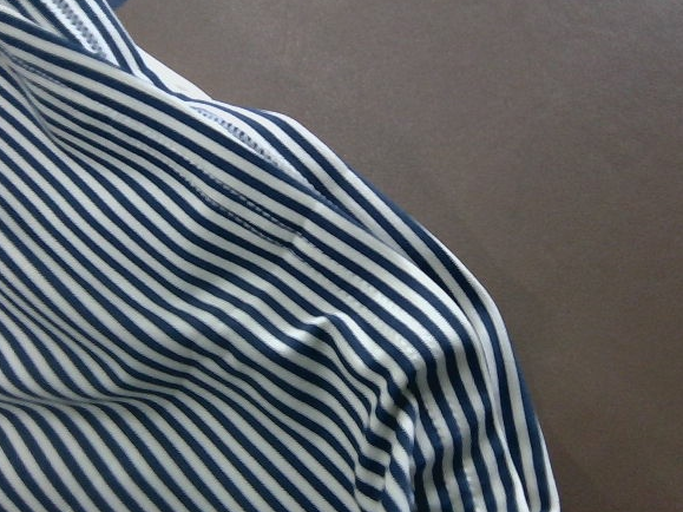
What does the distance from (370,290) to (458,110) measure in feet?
0.237

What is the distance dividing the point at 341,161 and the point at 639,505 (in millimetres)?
130

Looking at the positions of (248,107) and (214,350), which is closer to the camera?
(214,350)

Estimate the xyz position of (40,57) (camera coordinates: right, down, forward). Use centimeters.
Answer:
(-10.1, -6.7, 18.3)

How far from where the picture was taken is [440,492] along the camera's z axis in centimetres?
14.9

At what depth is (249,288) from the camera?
17.2cm

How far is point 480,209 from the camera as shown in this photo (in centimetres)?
17.7

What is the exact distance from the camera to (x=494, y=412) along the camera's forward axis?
152 mm

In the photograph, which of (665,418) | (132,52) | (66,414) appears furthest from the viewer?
(132,52)

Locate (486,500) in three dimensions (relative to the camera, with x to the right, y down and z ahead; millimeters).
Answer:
(39, 66, 148)

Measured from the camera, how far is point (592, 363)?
16.0 cm

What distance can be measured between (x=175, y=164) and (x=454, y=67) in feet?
0.333

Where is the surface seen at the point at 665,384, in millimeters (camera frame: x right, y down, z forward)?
(92, 36, 155)

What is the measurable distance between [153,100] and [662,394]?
0.582 ft

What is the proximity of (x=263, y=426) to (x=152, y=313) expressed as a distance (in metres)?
0.049

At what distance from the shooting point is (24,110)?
0.652ft

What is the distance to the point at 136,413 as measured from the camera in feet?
0.569

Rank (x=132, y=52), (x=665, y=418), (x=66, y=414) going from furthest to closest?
1. (x=132, y=52)
2. (x=66, y=414)
3. (x=665, y=418)

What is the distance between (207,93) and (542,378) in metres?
0.153

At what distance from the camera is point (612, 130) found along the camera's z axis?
176 mm

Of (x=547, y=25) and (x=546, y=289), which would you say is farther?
(x=547, y=25)

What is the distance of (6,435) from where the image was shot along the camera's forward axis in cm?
17.5

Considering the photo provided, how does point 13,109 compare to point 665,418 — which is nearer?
point 665,418
